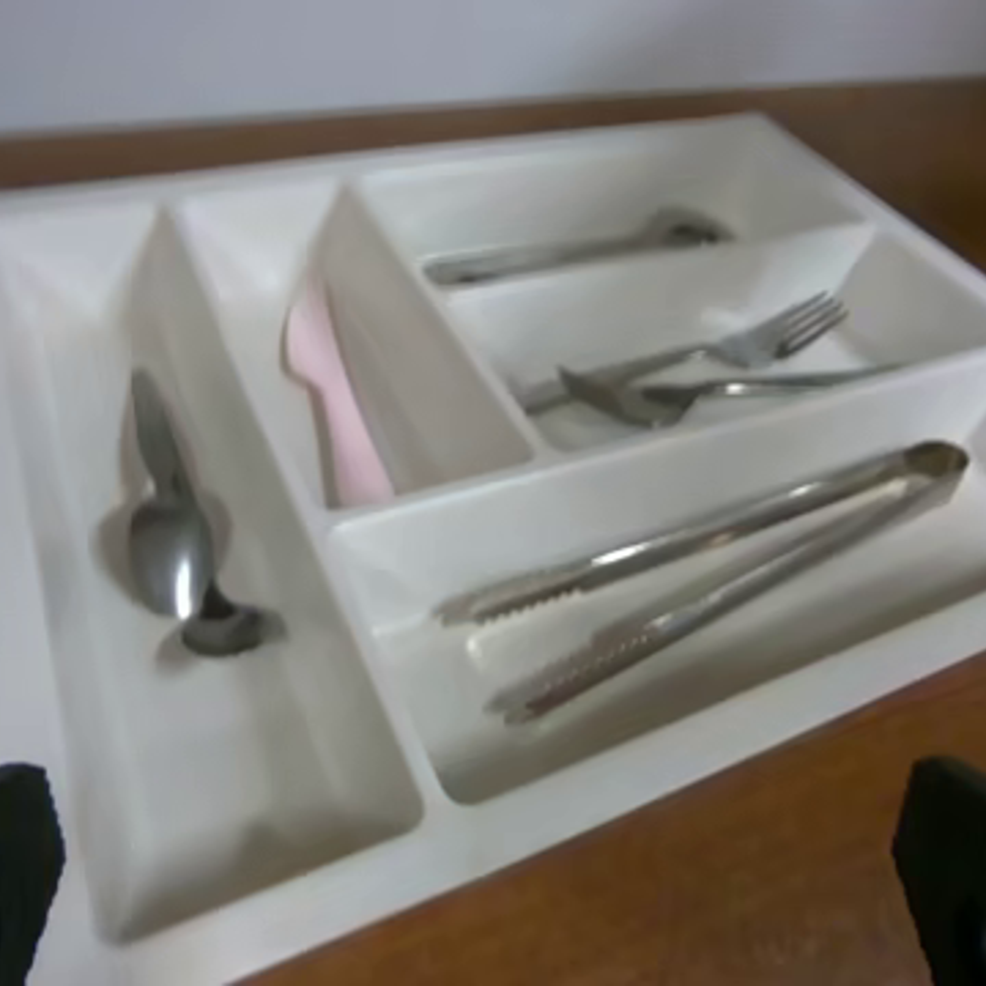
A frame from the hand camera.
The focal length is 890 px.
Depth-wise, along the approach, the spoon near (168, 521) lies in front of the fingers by 19 centimetres.
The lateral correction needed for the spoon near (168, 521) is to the left.
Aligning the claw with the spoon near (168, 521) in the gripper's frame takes 11 centimetres left and 7 centimetres down.
